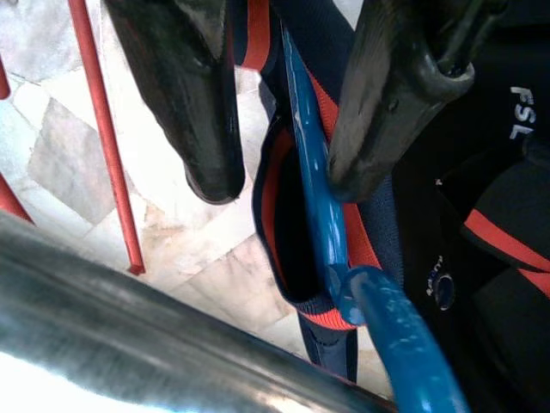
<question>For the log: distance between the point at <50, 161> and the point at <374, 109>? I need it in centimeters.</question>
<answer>106.4 centimeters</answer>
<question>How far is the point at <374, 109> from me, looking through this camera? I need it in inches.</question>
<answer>The depth is 2.6 inches.</answer>
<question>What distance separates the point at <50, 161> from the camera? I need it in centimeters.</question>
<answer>Around 91.5 centimeters.</answer>
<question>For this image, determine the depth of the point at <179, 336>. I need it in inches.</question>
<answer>Roughly 2.4 inches.</answer>
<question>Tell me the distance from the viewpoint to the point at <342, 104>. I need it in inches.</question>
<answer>3.1 inches from the camera.</answer>
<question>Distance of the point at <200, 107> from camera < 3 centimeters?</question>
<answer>no</answer>
